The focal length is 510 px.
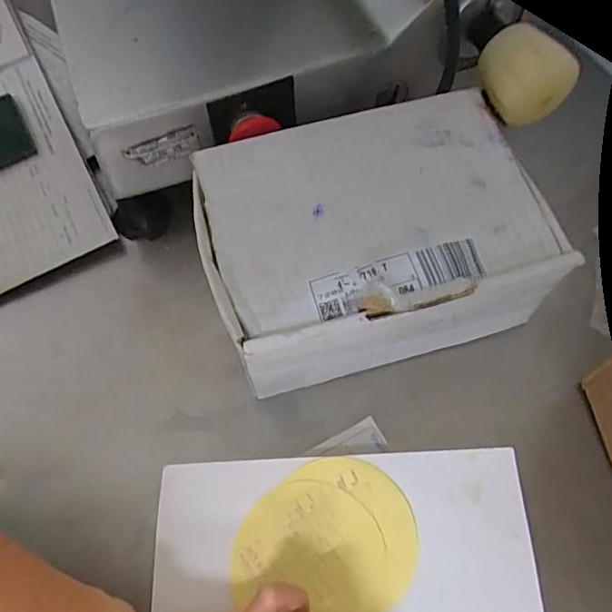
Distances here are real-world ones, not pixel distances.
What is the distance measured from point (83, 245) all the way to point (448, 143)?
27.3 cm

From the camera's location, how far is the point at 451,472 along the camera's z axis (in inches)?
11.70

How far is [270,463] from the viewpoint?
0.309m

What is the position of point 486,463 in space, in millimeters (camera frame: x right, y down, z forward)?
(105, 92, 297)

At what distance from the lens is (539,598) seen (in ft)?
0.887

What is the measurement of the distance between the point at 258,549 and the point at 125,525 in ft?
0.283

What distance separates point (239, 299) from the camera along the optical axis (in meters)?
0.286

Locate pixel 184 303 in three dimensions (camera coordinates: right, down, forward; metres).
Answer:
(-0.090, -0.002, 0.376)

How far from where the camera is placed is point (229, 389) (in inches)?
13.69

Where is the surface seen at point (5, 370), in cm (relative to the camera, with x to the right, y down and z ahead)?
(-21.1, 4.5, 35.8)

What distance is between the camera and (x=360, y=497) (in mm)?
296

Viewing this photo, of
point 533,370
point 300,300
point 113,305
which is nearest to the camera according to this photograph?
point 300,300

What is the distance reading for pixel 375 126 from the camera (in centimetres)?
32.3

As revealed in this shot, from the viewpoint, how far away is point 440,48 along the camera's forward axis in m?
0.353

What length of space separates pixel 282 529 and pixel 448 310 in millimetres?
157

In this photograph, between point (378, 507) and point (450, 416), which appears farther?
point (450, 416)

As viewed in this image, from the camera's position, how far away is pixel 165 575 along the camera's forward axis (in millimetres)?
286

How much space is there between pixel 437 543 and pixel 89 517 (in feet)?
0.688

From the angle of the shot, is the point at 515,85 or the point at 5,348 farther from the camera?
the point at 5,348

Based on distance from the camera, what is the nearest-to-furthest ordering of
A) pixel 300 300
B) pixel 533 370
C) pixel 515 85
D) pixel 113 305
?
pixel 300 300 < pixel 515 85 < pixel 533 370 < pixel 113 305

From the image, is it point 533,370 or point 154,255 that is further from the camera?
point 154,255

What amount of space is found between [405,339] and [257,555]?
15.1 centimetres

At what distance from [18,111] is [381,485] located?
0.438 meters
